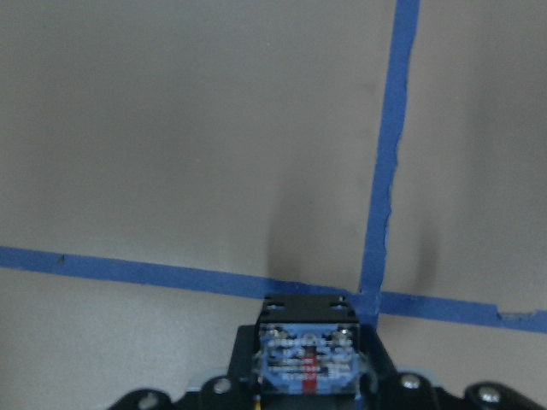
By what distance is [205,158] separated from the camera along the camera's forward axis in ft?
0.572

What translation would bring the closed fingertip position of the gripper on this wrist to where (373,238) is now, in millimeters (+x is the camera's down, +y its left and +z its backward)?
(-44, -31, -11)

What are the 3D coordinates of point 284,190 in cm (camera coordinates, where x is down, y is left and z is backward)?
(-0.7, -0.4, -17.3)

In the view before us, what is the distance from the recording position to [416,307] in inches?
6.75

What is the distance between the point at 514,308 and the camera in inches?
6.66

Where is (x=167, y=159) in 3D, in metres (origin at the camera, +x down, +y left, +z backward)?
(-0.021, 0.047, -0.175)

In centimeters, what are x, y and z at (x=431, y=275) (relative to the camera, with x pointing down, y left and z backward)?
(3.0, -6.7, -17.1)

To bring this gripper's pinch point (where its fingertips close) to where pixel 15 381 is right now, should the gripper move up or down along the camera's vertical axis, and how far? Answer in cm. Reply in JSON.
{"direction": "down", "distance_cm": 2.4}

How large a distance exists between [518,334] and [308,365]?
0.099 metres

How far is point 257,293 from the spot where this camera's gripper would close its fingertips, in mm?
31

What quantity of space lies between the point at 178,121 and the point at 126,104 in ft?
0.080

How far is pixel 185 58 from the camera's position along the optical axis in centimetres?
17.3

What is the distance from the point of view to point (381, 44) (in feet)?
0.550

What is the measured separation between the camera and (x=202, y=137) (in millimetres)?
174

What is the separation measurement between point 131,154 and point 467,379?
17.7 centimetres

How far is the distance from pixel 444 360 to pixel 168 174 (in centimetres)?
14.5

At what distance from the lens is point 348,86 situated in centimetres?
16.9

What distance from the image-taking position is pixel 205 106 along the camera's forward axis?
173 mm

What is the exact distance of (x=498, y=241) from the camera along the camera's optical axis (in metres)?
0.169

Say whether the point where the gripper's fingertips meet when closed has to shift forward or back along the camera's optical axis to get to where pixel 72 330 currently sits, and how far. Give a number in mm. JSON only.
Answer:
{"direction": "forward", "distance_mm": 21}

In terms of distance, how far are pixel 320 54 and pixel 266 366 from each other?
126 millimetres

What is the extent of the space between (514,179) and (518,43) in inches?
2.23
